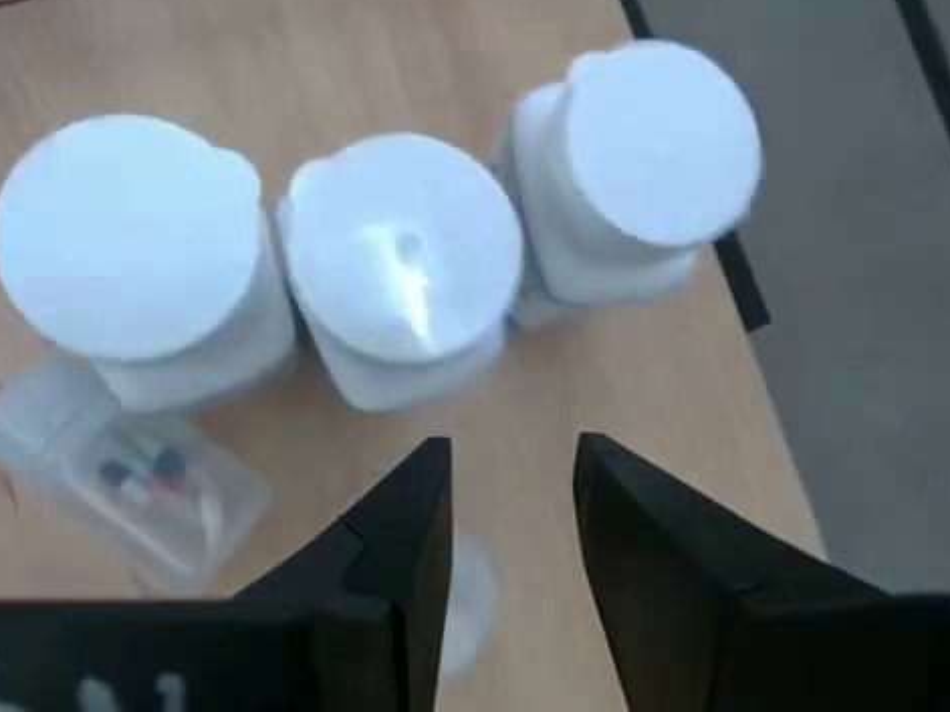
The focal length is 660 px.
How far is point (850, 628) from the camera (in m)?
0.042
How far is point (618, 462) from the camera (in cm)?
9.3
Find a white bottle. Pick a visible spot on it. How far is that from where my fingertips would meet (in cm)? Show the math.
Where the fingertips would meet: at (515, 465), depth ~ 10.9 cm
White bottle: at (136, 267), depth ~ 9.8 cm
Ahead = object depth - fingertip depth = 9.8 - 10.9 = -1.1 cm
Right of the fingertips ~ -5.8 cm
Down from the fingertips ~ -3.2 cm
Distance = sqrt(ahead**2 + right**2 + down**2) = sqrt((-1.1)**2 + (-5.8)**2 + (-3.2)**2) = 6.7 cm
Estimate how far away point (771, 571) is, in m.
0.062
